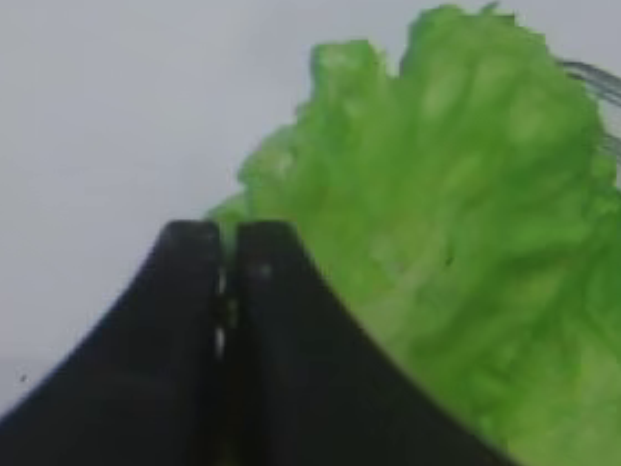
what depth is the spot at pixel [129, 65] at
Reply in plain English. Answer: The camera sees the spot at pixel [129, 65] at a depth of 34.1 centimeters.
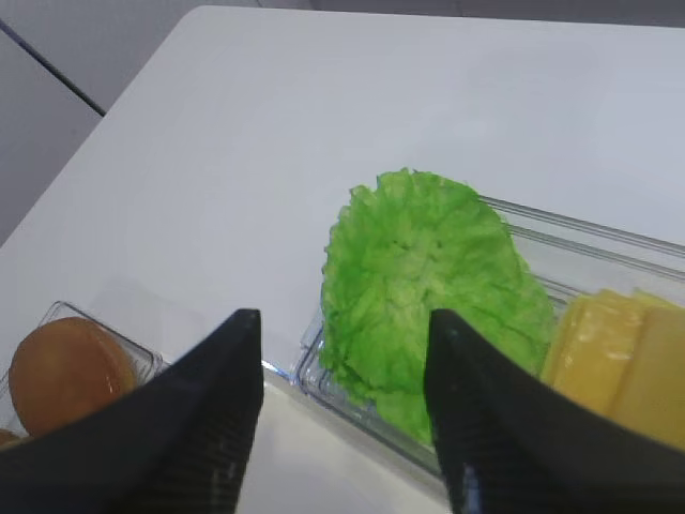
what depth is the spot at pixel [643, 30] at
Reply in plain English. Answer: The camera sees the spot at pixel [643, 30] at a depth of 37.8 centimeters.
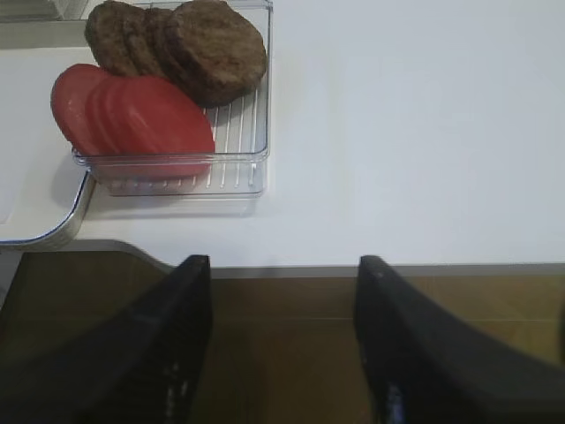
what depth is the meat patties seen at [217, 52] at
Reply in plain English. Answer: The camera sees the meat patties seen at [217, 52] at a depth of 35.7 centimeters.
